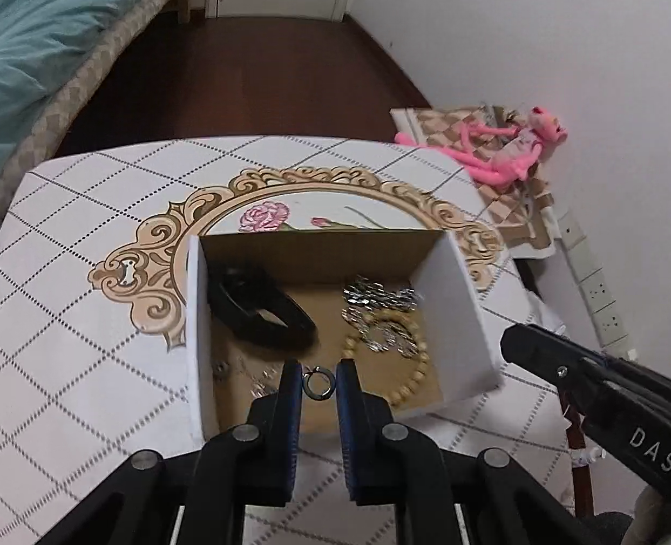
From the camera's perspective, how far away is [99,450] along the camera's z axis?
162mm

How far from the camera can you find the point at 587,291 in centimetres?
66.2

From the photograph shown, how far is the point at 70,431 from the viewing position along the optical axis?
0.16 metres

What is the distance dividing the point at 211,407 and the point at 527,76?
3.505 ft

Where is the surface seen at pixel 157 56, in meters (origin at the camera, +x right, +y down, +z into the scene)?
(-0.855, -1.081, 1.207)

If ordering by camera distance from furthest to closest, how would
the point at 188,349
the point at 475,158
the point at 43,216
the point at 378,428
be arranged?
the point at 475,158, the point at 43,216, the point at 188,349, the point at 378,428

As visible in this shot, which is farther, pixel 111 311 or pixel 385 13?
pixel 385 13

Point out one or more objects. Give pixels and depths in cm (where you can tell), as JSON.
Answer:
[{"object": "black hair clip", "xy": [259, 309]}, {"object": "white cardboard box", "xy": [462, 314], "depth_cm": 22.0}, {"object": "beige bead bracelet", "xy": [417, 376]}, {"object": "small dark ring", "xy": [319, 383]}, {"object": "table", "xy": [72, 373], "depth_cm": 18.1}, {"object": "pink plush toy", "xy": [514, 147], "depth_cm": 72.5}]

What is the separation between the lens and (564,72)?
1.955 feet

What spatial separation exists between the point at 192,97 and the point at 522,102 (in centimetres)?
115.3

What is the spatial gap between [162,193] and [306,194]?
141 mm

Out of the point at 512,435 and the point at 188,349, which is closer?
the point at 188,349

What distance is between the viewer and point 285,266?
231 millimetres

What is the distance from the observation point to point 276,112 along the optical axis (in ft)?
3.61

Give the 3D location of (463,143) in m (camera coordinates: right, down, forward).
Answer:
(0.359, -0.357, 0.823)

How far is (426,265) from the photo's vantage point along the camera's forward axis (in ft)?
0.85

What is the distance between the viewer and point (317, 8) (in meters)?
1.72

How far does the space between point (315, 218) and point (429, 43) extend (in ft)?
4.28
